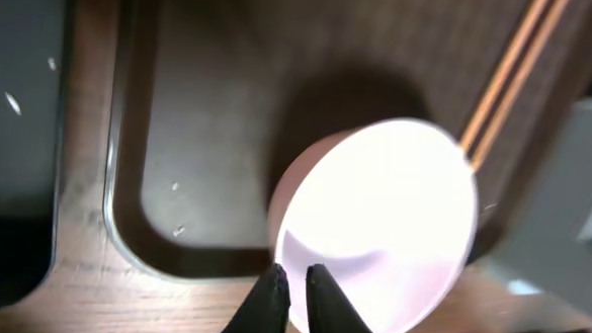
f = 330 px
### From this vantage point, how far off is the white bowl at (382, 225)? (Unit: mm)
The white bowl at (382, 225) sits 223 millimetres from the camera.

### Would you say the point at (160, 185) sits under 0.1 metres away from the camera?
no

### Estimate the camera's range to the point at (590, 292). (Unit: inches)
The camera is separated from the point at (590, 292) by 9.2 inches.

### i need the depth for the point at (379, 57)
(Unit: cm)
Measured from the camera, the point at (379, 57) is 18.6 centimetres away.

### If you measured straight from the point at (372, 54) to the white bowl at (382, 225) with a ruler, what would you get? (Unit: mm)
The white bowl at (382, 225) lies at a distance from the point at (372, 54) of about 111 millimetres.

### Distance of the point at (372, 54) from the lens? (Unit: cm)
From the lens, the point at (372, 54) is about 18.4 centimetres away.

